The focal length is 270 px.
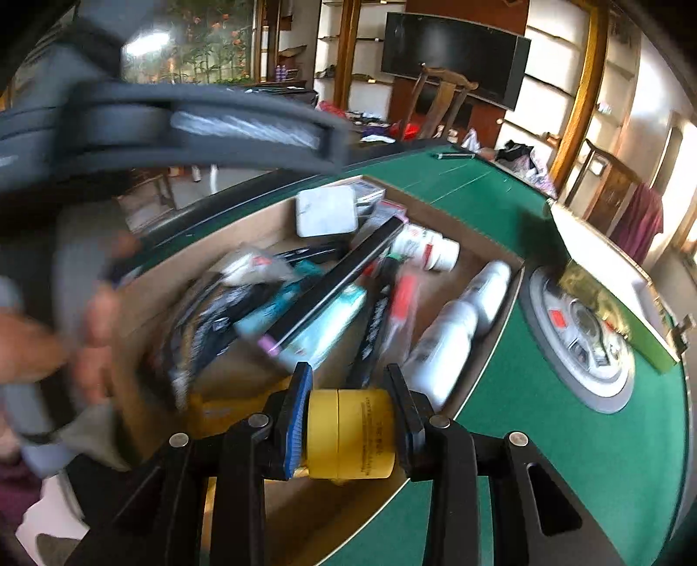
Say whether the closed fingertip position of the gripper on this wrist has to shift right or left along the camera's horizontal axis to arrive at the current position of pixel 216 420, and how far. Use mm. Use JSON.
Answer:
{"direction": "left", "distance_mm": 67}

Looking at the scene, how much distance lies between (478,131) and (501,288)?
87.93 inches

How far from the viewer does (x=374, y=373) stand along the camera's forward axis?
154 millimetres

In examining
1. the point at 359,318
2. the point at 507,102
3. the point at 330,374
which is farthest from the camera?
the point at 507,102

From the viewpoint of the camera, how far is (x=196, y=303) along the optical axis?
147mm

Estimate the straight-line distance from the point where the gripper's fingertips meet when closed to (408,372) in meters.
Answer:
0.04

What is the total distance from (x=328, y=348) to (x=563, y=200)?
2256 millimetres

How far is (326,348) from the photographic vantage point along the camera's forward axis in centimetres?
15.9

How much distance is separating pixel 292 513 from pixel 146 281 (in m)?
0.18

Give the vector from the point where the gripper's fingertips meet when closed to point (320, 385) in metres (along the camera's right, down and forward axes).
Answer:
(-0.016, 0.016, 0.029)

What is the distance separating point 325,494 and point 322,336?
0.304ft

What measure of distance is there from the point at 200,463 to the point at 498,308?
0.665 ft

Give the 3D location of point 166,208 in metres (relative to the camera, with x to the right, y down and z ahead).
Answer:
(-1.271, -0.664, 1.532)

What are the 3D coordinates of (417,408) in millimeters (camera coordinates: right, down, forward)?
(25, 37, 86)

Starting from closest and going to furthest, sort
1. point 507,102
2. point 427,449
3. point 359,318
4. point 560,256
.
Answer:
point 427,449 < point 359,318 < point 560,256 < point 507,102

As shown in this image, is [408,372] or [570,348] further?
[570,348]

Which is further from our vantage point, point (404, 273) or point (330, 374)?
point (404, 273)

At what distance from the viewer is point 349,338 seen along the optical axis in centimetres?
17.9

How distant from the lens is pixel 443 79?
70.8cm

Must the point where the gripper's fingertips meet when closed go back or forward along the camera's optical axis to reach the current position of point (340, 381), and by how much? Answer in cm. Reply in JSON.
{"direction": "forward", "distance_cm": 3.1}

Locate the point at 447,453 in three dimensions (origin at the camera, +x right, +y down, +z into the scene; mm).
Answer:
(28, 42, 61)

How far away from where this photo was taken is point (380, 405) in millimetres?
92

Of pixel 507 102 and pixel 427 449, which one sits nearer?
pixel 427 449

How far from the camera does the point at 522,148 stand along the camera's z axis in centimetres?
127.5

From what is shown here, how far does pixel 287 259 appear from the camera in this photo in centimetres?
20.5

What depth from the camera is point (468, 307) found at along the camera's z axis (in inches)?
6.84

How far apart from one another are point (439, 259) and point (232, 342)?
0.18 metres
